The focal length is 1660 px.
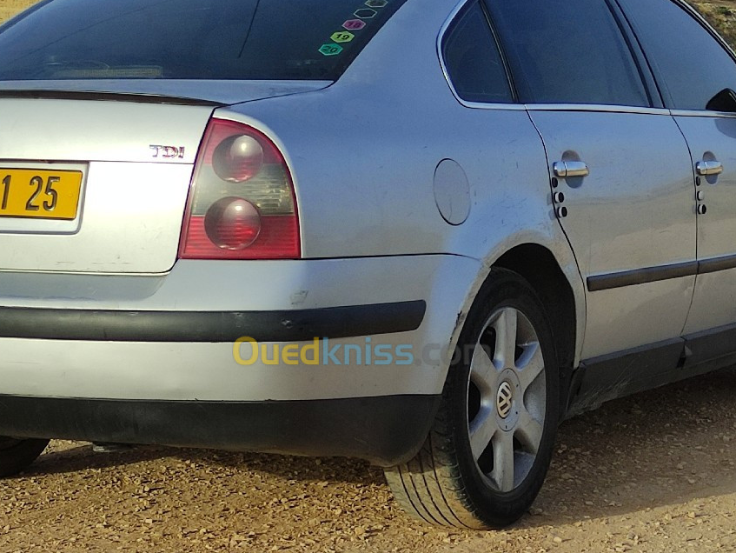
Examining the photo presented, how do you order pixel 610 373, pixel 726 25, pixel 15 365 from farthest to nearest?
pixel 726 25 > pixel 610 373 > pixel 15 365

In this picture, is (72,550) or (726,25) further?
(726,25)

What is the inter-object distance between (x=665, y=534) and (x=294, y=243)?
153cm

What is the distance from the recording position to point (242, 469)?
5323mm

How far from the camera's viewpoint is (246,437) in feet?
13.0

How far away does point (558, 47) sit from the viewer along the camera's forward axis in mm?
5172

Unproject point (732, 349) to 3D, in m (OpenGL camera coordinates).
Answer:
(1.30, -0.26, -5.88)

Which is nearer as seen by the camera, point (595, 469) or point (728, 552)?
point (728, 552)

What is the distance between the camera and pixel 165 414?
12.9 ft

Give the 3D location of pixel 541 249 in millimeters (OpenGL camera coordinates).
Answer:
(491, 77, -4690)

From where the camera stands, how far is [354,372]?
158 inches

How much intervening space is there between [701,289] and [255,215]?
2.20m

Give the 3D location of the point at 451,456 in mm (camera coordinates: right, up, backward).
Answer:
(222, -479, -4386)

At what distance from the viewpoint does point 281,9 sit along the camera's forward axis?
4.65 meters

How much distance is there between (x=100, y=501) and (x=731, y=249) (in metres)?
2.32

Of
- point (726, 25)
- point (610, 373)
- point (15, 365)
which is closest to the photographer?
point (15, 365)

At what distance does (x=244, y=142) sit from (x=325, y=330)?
1.58ft

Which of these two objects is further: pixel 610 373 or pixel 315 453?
pixel 610 373

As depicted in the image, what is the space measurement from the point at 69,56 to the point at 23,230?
2.47 ft

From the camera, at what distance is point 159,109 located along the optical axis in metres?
3.95

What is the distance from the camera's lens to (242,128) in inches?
153

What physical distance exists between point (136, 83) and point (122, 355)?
743 millimetres

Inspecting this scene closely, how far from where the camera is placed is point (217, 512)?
4851 mm
